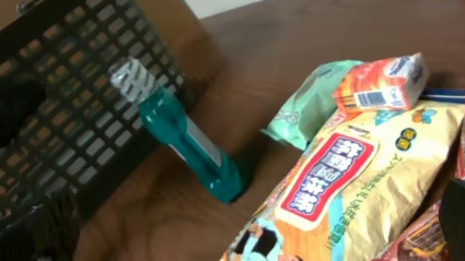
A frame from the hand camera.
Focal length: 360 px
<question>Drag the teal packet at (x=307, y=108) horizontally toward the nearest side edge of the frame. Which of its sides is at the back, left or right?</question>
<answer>Left.</answer>
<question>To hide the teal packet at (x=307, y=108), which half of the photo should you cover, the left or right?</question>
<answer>Right.</answer>
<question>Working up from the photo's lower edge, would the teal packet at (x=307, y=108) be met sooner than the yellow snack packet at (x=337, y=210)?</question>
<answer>No.</answer>
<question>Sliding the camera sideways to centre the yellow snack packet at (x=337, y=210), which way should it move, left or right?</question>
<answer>Right.</answer>
